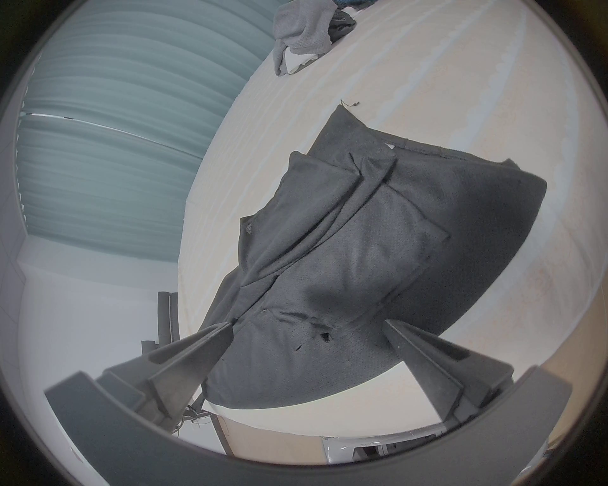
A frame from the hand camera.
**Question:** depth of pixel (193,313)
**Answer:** The camera is 468 mm from pixel (193,313).

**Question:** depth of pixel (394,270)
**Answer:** The camera is 94 mm from pixel (394,270).

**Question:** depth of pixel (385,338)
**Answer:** The camera is 91 mm from pixel (385,338).

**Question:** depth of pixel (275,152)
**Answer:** The camera is 241 mm from pixel (275,152).

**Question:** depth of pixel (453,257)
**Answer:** The camera is 73 mm from pixel (453,257).

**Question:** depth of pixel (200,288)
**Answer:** The camera is 423 mm from pixel (200,288).

